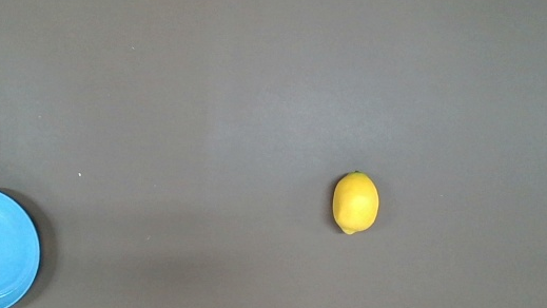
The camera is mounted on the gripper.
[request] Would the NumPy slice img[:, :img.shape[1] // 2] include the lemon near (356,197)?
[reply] No
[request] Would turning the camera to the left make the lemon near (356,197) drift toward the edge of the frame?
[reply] Yes
